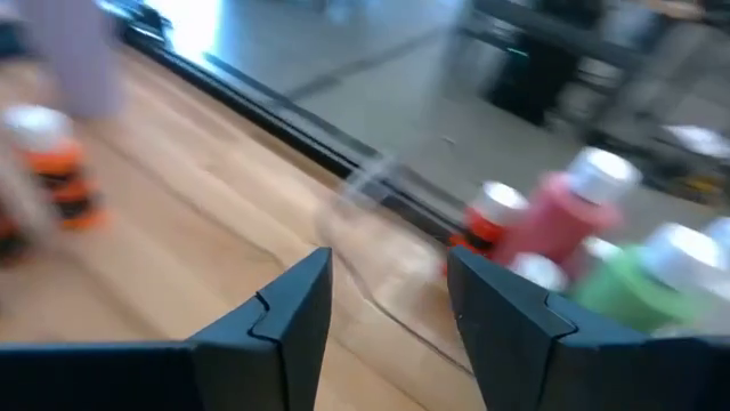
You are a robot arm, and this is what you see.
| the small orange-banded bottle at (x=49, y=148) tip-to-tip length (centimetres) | 10.0 |
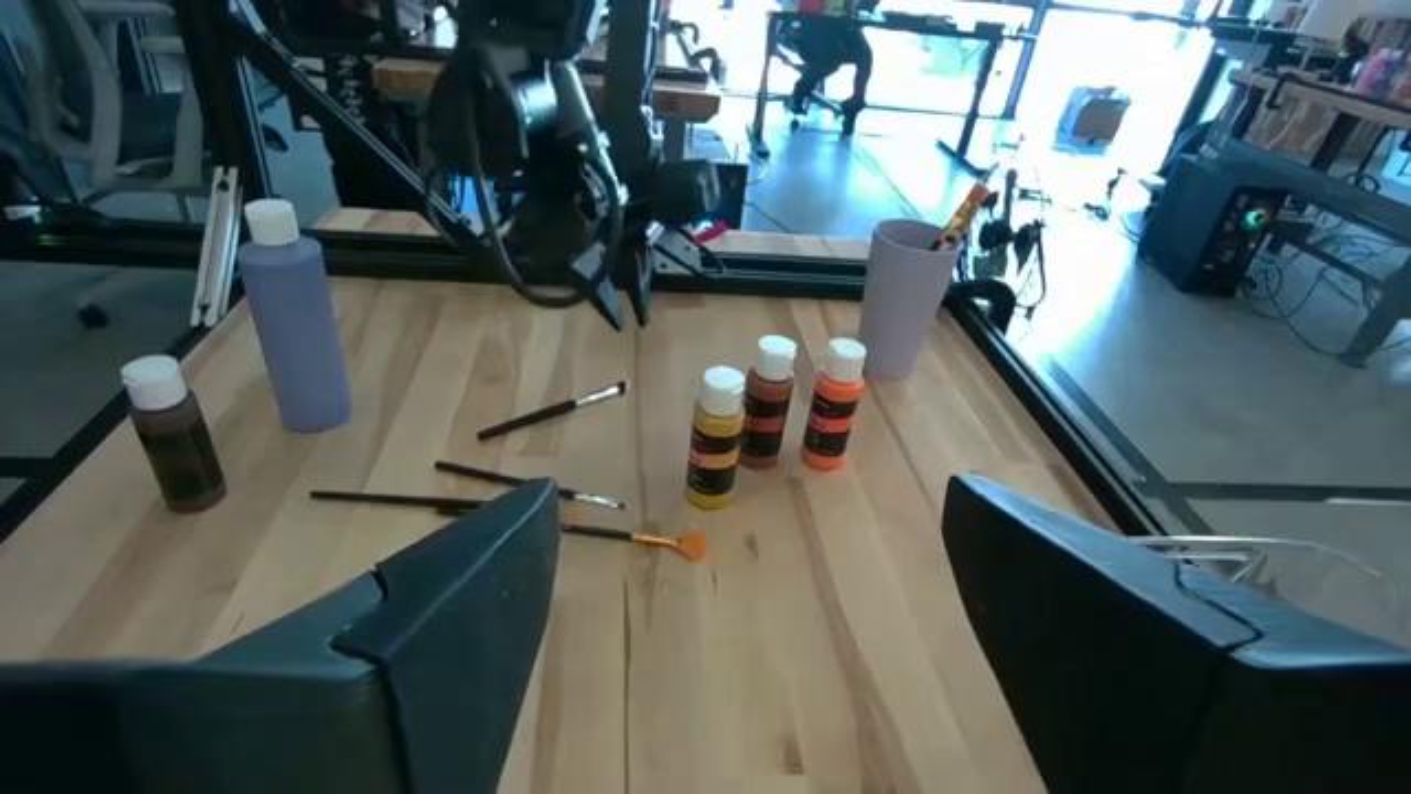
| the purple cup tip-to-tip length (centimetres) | 14.1 |
